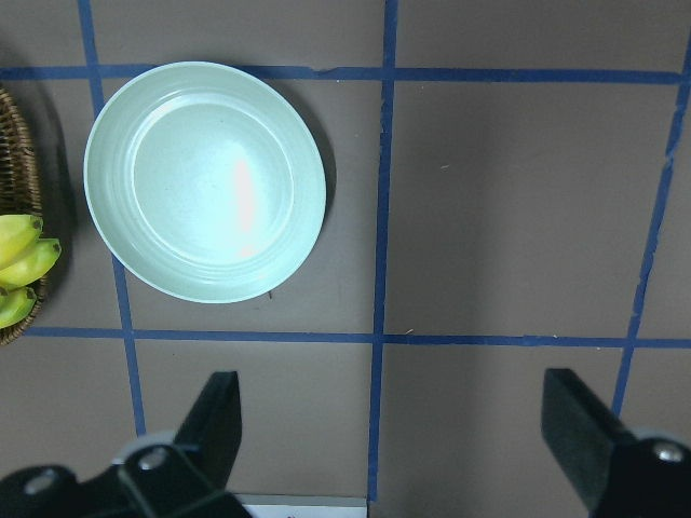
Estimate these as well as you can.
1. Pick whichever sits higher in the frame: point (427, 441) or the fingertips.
In the frame, the fingertips appear higher than point (427, 441).
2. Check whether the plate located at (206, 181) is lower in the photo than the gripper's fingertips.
No.
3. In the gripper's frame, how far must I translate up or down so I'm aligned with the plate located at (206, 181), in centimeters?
For the arm to point straight at the plate located at (206, 181), its up/down shift in the end effector's frame is 4.6 cm up.
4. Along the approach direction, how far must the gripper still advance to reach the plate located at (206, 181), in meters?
The axial distance from the jaws to the plate located at (206, 181) is 0.279 m.
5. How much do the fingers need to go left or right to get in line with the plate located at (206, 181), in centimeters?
To be in line with the plate located at (206, 181), the fingertips should slide 14.2 cm left.
